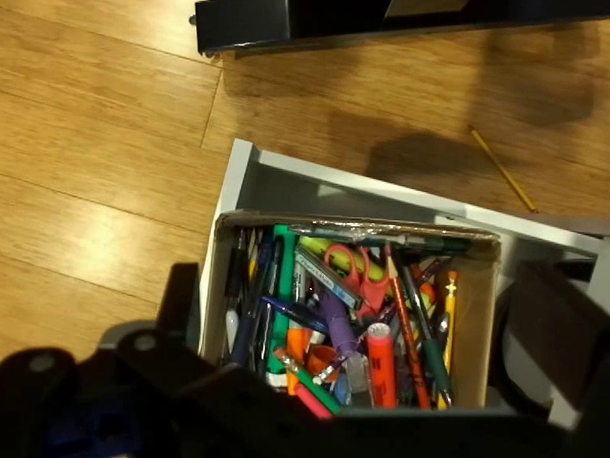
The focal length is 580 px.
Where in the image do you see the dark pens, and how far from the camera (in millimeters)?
[252, 318], 441 millimeters

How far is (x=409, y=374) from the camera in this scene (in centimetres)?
46.8

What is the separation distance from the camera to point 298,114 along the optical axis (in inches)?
38.10

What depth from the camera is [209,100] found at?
3.179 ft

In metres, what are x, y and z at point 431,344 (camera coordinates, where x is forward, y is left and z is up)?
(0.451, -0.094, -0.087)

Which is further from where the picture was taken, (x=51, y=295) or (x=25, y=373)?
(x=51, y=295)

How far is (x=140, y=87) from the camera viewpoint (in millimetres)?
968

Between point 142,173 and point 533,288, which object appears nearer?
point 533,288

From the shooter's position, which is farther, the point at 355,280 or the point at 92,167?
the point at 92,167

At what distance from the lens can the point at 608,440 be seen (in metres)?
0.085

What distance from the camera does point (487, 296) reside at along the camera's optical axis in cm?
41.9

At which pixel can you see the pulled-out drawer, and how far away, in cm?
(355, 181), 50.5 cm

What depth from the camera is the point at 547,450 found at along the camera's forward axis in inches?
3.62

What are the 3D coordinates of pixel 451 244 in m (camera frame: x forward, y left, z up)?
(0.463, -0.112, -0.011)

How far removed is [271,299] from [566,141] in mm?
691

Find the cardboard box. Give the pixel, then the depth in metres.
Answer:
[476,342], 0.430 metres

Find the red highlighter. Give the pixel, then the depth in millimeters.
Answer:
(381, 366), 449 millimeters

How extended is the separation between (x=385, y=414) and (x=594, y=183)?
0.969 m

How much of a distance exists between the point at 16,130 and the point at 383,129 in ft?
2.077

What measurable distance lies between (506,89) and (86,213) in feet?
2.380

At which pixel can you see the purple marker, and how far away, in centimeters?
(338,325), 45.0 centimeters

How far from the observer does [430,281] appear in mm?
506

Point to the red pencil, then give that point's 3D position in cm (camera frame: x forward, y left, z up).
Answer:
[408,331], at (46.1, -7.9, -8.0)
